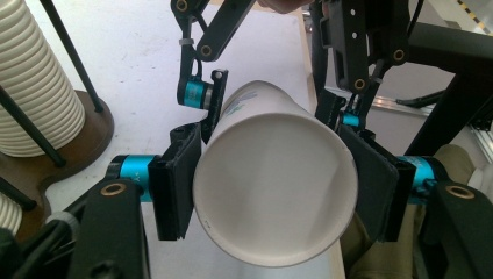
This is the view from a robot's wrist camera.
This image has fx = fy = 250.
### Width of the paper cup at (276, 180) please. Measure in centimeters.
5.2 centimeters.

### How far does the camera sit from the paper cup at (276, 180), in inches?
3.2 inches.

